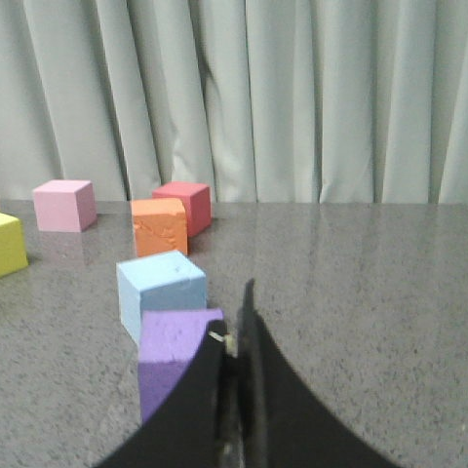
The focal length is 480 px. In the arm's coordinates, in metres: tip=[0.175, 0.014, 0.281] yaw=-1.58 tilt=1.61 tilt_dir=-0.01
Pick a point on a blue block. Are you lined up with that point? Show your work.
Blue block: at (162, 282)
Going straight down, the gripper lands at: (239, 354)
Gap right in the picture ≈ -0.065 m
Gap up in the picture ≈ 0.263 m
Picture right, in the arm's axes = (cos(yaw), sin(yaw)) = (cos(-1.58), sin(-1.58)) = (-0.009, -1.000)
Picture up, in the arm's axes = (-sin(yaw), cos(yaw)) = (1.000, -0.009)
Move = gap right · picture right + gap up · picture up = -0.065 · (-0.009, -1.000) + 0.263 · (1.000, -0.009) = (0.264, 0.063) m
Goal = tip + move = (0.175, 0.014) + (0.264, 0.063) = (0.439, 0.077) m
Length of the move = √(0.264² + 0.063²) = 0.271 m
Lined up (within 0.02 m)? 0.271 ≥ 0.02, so no
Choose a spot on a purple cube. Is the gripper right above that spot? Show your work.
Purple cube: at (173, 333)
Going straight down, the gripper lands at: (239, 354)
Gap right in the picture ≈ -0.048 m
Gap up in the picture ≈ 0.187 m
Picture right, in the arm's axes = (cos(yaw), sin(yaw)) = (cos(-1.58), sin(-1.58)) = (-0.009, -1.000)
Picture up, in the arm's axes = (-sin(yaw), cos(yaw)) = (1.000, -0.009)
Move = gap right · picture right + gap up · picture up = -0.048 · (-0.009, -1.000) + 0.187 · (1.000, -0.009) = (0.187, 0.046) m
Goal = tip + move = (0.175, 0.014) + (0.187, 0.046) = (0.362, 0.060) m
Length of the move = √(0.187² + 0.046²) = 0.193 m
Lined up (within 0.02 m)? 0.193 ≥ 0.02, so no
